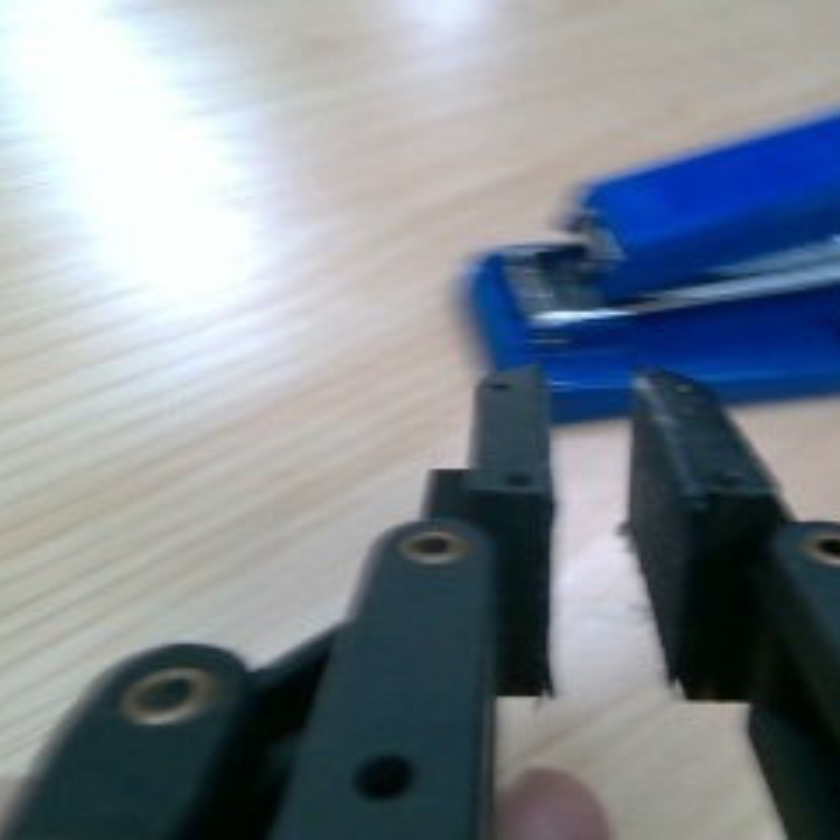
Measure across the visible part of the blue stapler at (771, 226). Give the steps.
True size ≈ 5.8 cm
Endpoints: (759, 134), (794, 394)
Size in pixels = √((794 - 759)² + (394 - 134)²) = 262 px
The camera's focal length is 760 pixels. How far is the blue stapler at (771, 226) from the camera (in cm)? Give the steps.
Distance = focal length · true size / size in pixels = 760 · 5.8 / 262 = 16.8 cm
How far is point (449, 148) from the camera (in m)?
0.232
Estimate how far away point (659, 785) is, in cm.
11.9
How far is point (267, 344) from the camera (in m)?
0.169
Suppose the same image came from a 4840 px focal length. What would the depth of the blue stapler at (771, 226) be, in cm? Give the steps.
Distance = focal length · true size / size in pixels = 4840 · 5.8 / 262 = 107.1 cm
